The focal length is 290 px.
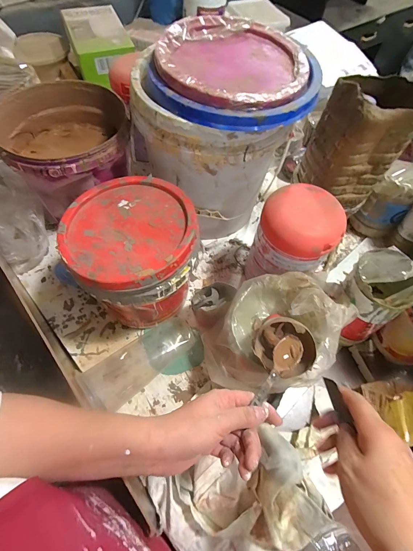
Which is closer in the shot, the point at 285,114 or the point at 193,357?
the point at 285,114

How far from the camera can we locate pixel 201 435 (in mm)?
266

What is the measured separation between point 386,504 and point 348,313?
0.750ft

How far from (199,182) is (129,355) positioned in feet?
1.056

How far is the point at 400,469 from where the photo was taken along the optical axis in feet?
0.673

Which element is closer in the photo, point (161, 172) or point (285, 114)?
point (285, 114)

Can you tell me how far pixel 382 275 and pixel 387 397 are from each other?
173 mm

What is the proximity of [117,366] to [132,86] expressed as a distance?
43.9 cm

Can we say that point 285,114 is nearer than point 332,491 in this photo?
Yes

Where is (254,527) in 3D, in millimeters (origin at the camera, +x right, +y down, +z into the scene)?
(61, 323, 369)

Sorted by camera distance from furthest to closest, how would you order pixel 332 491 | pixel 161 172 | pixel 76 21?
pixel 76 21
pixel 161 172
pixel 332 491

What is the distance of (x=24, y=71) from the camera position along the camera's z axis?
23.70 inches

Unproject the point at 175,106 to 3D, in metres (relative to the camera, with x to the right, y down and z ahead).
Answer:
(-0.041, -0.225, 0.383)

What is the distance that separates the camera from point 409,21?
1616mm

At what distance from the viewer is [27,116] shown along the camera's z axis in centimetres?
57.8

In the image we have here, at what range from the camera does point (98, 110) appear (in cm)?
60.8

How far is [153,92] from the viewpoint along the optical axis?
399 millimetres

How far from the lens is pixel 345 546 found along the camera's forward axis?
390mm

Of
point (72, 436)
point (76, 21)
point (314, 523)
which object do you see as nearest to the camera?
point (72, 436)

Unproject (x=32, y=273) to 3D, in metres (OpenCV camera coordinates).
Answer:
(-0.348, -0.005, 0.575)

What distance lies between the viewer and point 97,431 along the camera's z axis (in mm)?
265

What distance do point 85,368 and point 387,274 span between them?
0.491 m

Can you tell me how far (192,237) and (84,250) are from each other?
145 millimetres
